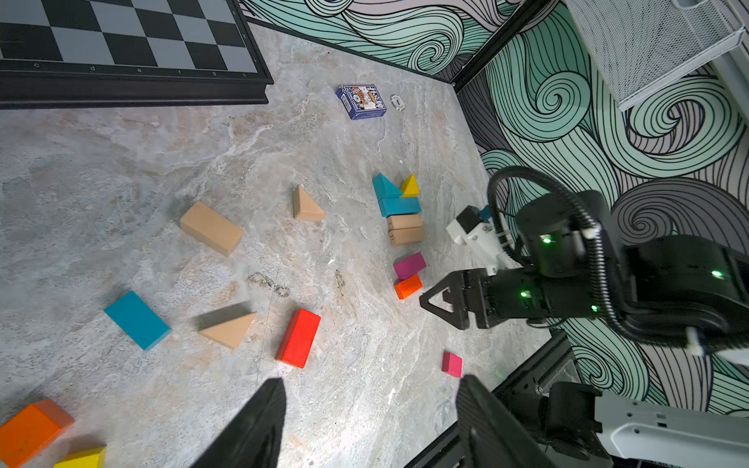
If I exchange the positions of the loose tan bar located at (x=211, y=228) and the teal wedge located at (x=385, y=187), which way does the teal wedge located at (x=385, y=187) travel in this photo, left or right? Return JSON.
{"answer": "left"}
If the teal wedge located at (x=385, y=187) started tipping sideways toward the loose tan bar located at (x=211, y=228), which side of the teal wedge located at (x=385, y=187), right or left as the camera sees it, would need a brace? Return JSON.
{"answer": "left"}
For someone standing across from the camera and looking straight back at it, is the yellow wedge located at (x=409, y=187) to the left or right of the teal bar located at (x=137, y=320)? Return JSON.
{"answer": "left"}
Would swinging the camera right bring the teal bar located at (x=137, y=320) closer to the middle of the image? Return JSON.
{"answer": "no"}
